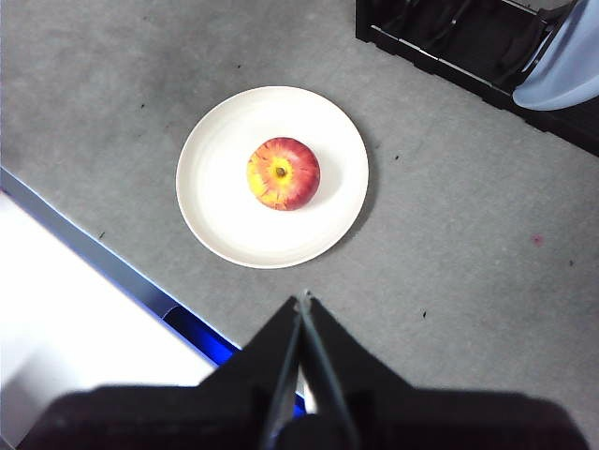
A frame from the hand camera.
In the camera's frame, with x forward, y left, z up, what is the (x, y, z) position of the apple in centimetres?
[39.6, 2.1, 5.1]
